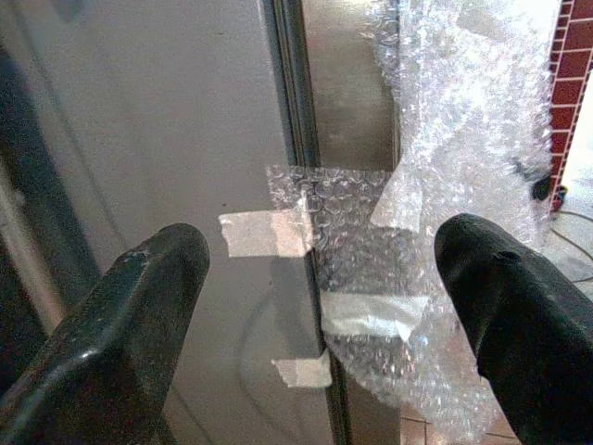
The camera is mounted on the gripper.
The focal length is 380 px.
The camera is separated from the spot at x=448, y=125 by 195 mm.
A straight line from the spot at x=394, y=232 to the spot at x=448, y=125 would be 66 mm long.
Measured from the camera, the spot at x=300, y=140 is 215 mm away.
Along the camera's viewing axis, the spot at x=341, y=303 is 265 mm out.
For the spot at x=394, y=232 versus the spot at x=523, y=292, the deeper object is the spot at x=394, y=232.
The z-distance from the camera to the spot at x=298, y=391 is 342 mm.
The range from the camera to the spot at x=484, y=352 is 78 mm.
